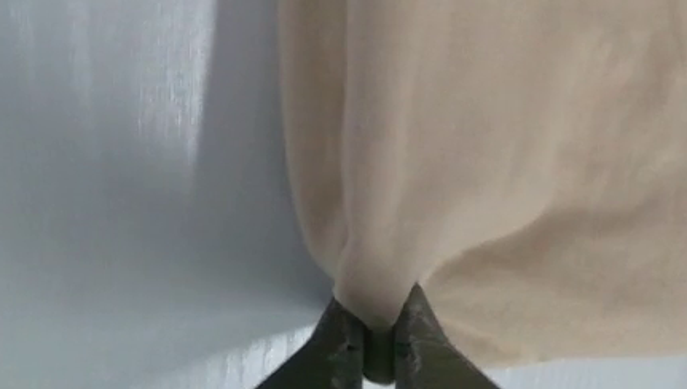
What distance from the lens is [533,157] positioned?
160mm

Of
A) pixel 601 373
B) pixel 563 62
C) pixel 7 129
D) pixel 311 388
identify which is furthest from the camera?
pixel 601 373

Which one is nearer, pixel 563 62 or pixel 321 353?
pixel 321 353

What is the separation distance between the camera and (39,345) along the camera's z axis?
12.5cm

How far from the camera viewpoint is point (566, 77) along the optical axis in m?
0.159

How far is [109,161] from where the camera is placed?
122 millimetres

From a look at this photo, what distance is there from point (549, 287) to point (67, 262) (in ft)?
0.372

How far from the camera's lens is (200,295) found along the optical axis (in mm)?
137

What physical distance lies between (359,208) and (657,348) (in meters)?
0.126

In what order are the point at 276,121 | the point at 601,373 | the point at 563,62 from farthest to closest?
the point at 601,373, the point at 563,62, the point at 276,121

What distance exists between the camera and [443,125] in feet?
0.474

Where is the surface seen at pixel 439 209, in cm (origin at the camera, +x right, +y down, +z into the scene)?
(2.1, 0.3, 14.8)

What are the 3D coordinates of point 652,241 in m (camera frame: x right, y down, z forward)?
(0.088, 0.013, 0.188)

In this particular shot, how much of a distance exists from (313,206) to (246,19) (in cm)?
3.8

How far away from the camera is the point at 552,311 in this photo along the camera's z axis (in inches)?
6.94

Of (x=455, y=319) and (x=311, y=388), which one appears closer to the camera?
(x=311, y=388)

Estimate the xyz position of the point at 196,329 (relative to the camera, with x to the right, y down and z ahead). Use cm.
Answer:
(-2.9, 2.7, 13.9)

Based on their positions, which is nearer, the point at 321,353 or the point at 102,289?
the point at 321,353

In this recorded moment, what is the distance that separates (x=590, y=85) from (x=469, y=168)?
40mm

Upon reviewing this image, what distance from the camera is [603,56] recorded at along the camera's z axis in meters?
0.163

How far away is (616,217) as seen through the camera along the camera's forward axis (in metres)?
0.178

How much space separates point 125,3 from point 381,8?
46mm

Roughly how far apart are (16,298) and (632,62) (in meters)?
0.146
